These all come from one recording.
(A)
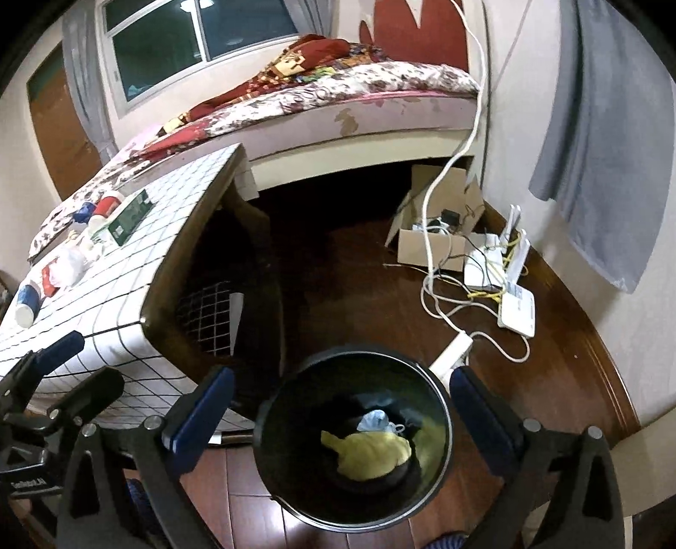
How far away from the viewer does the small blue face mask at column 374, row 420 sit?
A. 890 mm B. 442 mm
B

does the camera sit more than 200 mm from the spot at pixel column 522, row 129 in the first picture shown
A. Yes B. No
A

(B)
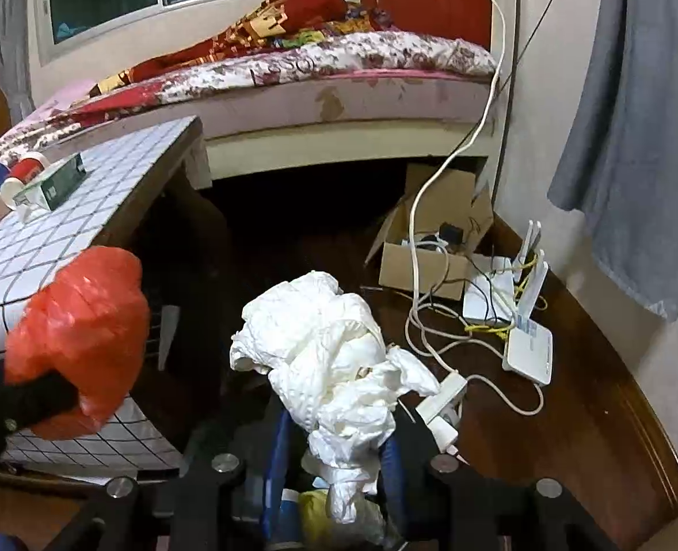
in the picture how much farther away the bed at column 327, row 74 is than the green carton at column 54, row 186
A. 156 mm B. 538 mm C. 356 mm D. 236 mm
C

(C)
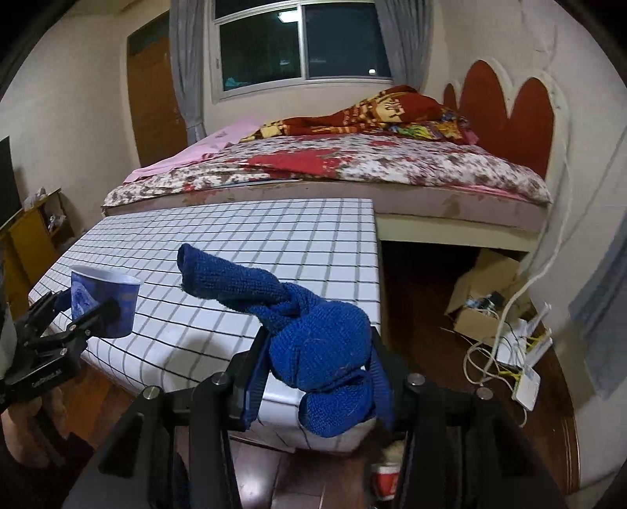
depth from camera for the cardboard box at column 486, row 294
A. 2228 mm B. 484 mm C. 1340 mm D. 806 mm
D

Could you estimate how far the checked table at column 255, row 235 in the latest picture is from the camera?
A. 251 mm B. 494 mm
B

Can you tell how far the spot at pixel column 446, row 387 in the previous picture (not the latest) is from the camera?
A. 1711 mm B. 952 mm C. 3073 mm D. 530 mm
D

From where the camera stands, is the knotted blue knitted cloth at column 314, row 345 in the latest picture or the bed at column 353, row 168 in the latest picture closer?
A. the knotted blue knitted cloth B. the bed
A

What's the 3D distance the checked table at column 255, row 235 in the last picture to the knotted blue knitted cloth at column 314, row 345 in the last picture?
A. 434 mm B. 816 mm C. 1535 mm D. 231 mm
A

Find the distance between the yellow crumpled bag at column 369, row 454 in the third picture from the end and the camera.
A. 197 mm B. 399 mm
B

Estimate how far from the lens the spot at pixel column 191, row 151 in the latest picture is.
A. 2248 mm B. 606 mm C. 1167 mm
C

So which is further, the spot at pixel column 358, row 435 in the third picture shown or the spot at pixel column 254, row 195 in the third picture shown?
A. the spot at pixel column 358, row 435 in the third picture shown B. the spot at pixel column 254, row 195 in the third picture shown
B

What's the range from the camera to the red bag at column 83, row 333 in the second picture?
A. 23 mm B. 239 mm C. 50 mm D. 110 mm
D

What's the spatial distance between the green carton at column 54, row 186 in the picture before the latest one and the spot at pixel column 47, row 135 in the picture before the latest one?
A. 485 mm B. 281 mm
A

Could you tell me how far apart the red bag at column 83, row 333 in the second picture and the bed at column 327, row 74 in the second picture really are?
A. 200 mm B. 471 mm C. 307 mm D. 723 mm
D

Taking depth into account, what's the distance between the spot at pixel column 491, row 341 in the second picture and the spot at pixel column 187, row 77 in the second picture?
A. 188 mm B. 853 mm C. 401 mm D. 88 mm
B

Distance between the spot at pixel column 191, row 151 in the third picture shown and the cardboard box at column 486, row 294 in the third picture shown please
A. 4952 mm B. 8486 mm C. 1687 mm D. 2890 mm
C

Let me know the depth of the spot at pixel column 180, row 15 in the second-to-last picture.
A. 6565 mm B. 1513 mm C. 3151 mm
B

